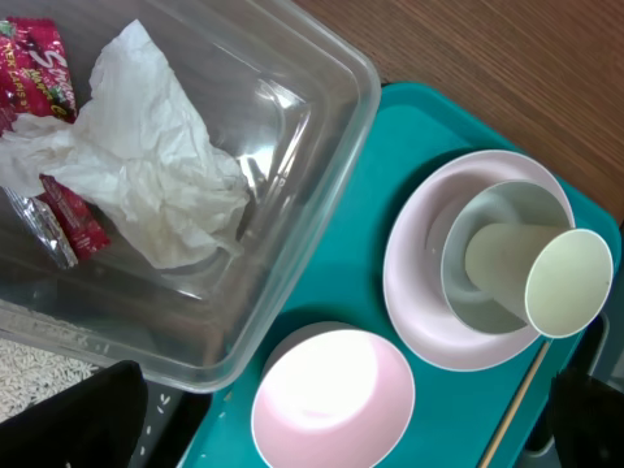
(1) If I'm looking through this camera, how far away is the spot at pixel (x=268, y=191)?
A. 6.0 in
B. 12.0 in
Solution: B
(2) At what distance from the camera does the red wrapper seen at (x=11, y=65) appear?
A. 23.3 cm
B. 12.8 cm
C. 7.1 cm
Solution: A
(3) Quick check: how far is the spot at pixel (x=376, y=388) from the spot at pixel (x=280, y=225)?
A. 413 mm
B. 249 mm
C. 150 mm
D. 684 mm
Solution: C
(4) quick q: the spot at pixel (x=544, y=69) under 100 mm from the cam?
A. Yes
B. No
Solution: B
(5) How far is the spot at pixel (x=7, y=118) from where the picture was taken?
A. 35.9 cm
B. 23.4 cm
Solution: B
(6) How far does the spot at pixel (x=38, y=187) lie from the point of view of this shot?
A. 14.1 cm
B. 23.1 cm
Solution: B
